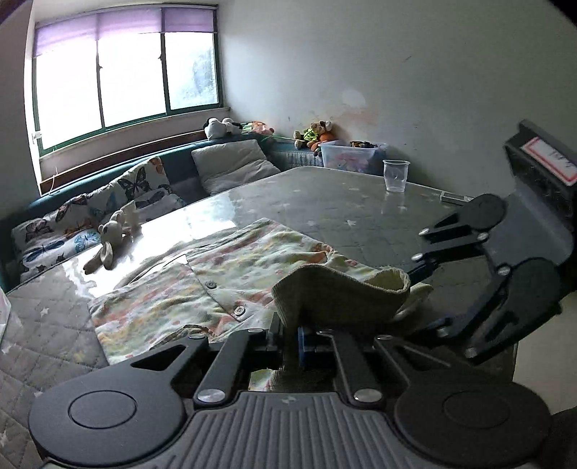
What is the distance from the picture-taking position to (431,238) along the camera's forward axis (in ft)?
0.73

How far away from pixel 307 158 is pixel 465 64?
1.37m

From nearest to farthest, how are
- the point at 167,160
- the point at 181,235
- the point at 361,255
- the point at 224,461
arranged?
the point at 224,461
the point at 361,255
the point at 181,235
the point at 167,160

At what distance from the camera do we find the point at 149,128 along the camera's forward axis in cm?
208.9

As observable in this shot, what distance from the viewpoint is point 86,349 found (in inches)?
8.98

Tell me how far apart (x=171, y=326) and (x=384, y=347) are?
9.77 inches

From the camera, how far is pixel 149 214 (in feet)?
4.78

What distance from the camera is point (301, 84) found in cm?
194.1

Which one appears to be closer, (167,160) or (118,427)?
(118,427)

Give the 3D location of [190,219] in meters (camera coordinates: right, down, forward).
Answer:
(-0.215, -0.073, 0.544)

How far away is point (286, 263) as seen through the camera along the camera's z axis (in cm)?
36.5

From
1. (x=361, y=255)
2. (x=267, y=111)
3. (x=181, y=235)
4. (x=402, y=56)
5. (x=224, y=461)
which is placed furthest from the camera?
(x=267, y=111)

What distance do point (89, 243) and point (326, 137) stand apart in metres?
1.79

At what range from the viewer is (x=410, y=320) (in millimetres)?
248

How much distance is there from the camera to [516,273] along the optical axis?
0.14 m

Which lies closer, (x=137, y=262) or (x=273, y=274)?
(x=273, y=274)

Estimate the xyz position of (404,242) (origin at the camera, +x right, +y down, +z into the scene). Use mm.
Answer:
(179, -17, 392)

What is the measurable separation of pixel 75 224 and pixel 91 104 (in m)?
1.41

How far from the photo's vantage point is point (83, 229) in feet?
4.04

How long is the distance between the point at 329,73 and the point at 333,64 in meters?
0.08

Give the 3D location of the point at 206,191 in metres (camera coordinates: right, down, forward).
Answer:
(-0.615, -0.456, 1.858)

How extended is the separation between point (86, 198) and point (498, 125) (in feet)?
8.31

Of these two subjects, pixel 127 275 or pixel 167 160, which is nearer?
pixel 127 275
